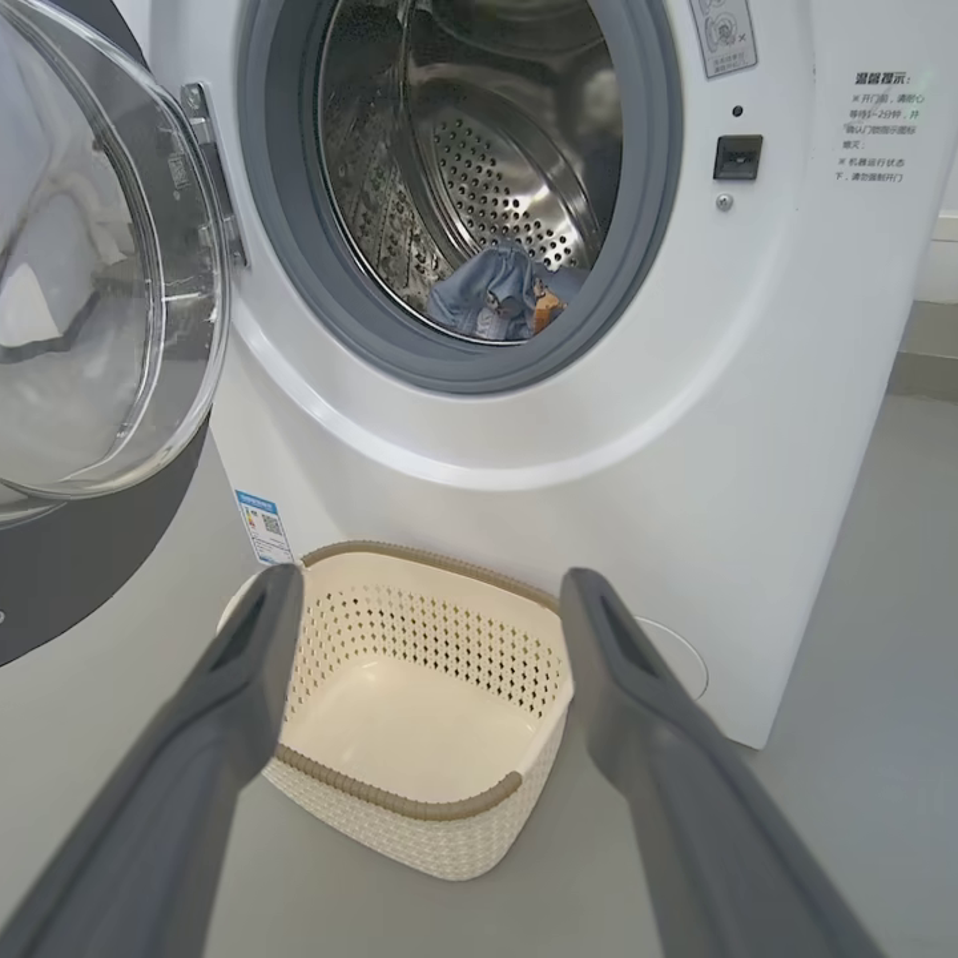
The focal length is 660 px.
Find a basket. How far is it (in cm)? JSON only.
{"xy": [431, 669], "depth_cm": 63.3}
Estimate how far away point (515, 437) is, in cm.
49.9
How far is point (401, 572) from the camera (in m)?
0.61
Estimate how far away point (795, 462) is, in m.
0.38
